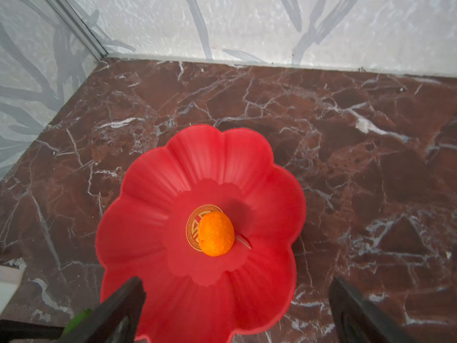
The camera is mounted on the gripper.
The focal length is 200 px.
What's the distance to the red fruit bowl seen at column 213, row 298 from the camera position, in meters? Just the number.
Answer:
0.22
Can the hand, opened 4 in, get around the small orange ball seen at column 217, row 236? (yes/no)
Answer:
yes
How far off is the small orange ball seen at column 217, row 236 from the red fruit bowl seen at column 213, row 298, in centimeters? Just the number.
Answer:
6
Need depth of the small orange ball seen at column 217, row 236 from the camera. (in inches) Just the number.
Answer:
9
